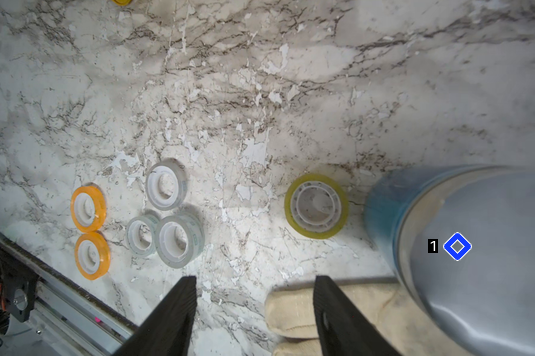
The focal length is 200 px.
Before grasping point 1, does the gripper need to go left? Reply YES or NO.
NO

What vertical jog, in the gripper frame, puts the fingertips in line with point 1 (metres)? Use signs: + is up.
+0.035

